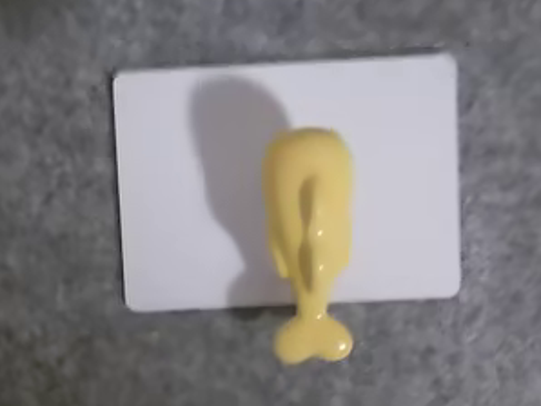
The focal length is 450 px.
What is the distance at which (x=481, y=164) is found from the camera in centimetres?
27.2

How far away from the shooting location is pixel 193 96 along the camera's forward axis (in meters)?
0.246

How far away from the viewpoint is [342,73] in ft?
0.852

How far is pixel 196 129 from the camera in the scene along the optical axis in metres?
0.247

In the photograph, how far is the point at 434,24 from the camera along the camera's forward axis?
0.270 meters

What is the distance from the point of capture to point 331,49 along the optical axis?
0.260m

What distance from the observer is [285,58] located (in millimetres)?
256

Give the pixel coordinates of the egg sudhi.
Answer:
(309, 240)
